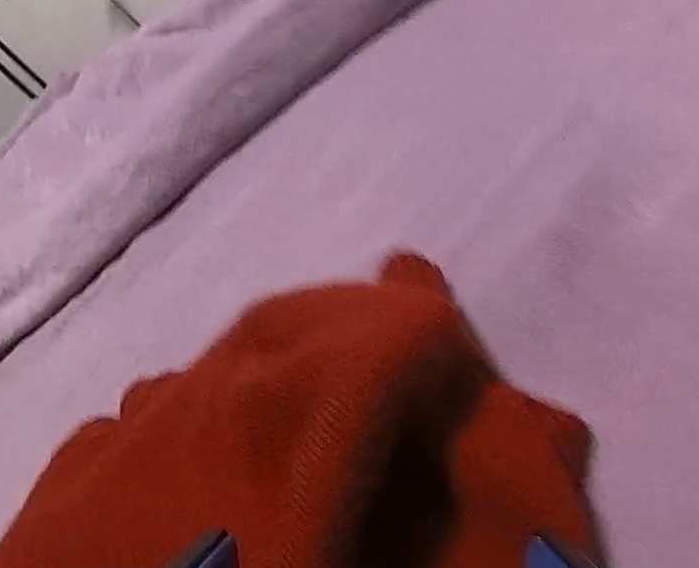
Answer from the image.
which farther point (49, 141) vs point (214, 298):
Point (49, 141).
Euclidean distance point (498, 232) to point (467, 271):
20mm.
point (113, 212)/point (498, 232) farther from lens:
Point (113, 212).
